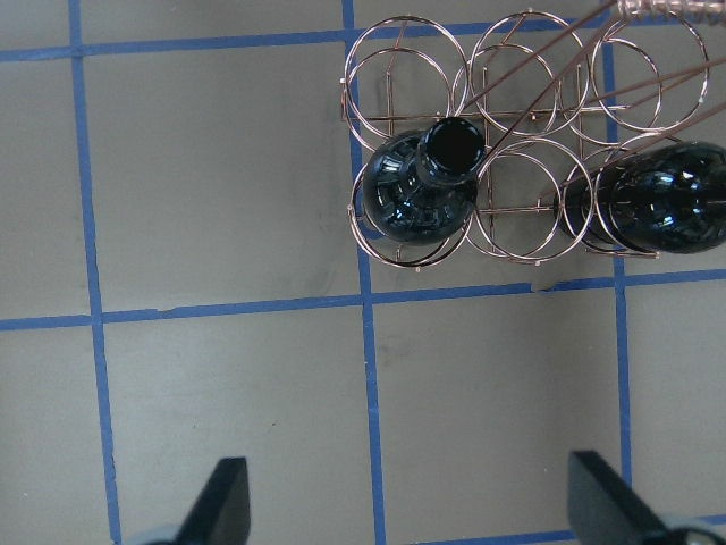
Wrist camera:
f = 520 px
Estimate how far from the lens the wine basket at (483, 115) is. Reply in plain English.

Roughly 17.4 in from the viewpoint.

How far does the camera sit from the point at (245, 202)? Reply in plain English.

It's about 18.6 in away.

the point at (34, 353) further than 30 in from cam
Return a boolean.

false

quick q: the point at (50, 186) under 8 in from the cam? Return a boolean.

false

